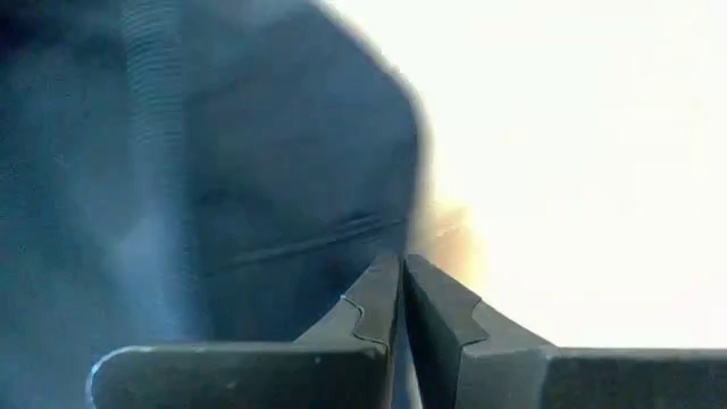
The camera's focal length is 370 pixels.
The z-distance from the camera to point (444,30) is six inches.
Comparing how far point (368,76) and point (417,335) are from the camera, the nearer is point (417,335).
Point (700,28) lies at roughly five inches from the camera.
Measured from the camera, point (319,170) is six inches away.
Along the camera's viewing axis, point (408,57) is six inches out.
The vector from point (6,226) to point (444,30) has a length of eight inches.
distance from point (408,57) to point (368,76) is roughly one inch
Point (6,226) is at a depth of six inches.
